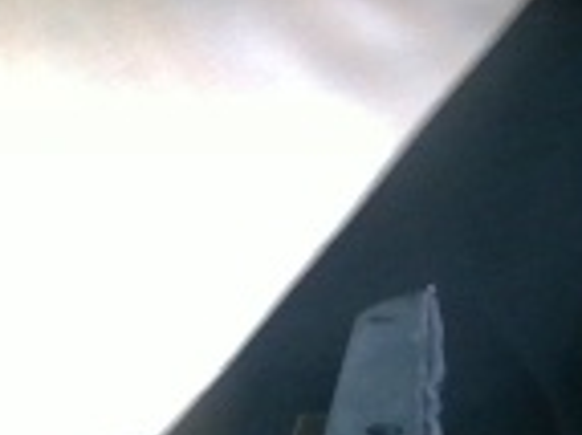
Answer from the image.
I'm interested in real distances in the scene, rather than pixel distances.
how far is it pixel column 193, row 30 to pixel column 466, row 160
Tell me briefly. Roughly 62 mm.
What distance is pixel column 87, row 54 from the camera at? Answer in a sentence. I'd say 179 mm.
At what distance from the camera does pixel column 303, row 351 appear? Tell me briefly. Maybe 125 mm.
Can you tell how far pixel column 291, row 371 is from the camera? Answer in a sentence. It's about 122 mm away.
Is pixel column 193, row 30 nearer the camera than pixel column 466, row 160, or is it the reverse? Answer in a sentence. It looks like pixel column 466, row 160 is nearer.
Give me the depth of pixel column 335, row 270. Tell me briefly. 137 mm from the camera.
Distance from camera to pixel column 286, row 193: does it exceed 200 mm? no
